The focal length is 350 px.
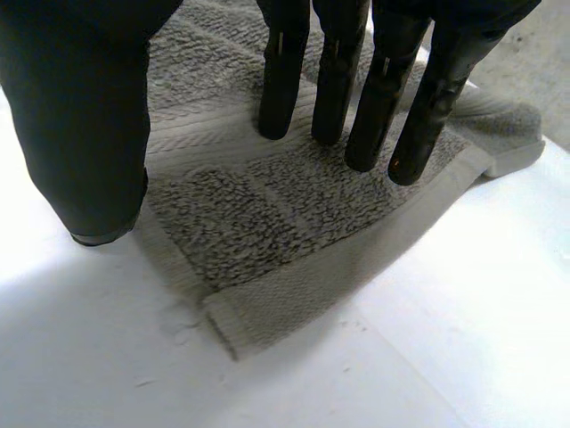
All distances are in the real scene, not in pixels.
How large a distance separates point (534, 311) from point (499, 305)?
0.026 m

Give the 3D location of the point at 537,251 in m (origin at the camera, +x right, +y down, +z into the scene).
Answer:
(0.160, 0.025, 0.217)

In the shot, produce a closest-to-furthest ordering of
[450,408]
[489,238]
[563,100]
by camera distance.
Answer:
1. [450,408]
2. [489,238]
3. [563,100]

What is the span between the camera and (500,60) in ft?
1.688

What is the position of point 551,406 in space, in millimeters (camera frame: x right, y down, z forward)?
(103, 75, 133)

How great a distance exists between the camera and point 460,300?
0.152 metres

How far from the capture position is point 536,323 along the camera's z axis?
16.5cm

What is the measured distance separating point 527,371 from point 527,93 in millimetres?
507

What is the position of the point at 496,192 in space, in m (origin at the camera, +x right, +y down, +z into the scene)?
(0.155, -0.014, 0.252)

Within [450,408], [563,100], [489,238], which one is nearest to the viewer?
[450,408]

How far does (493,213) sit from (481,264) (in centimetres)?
6.2

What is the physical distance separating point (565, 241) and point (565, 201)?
0.088 meters

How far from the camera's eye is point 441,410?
0.113 m

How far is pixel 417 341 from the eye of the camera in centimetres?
12.7

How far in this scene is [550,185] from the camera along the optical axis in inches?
12.90

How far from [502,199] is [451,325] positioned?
0.150 m

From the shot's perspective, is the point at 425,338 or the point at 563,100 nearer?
the point at 425,338

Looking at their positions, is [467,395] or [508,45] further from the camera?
[508,45]

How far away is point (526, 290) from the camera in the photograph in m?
0.181

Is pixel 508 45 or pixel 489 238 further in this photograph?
pixel 508 45

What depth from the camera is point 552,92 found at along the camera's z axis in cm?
49.0

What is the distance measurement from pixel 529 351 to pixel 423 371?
65 mm

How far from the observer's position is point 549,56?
480mm
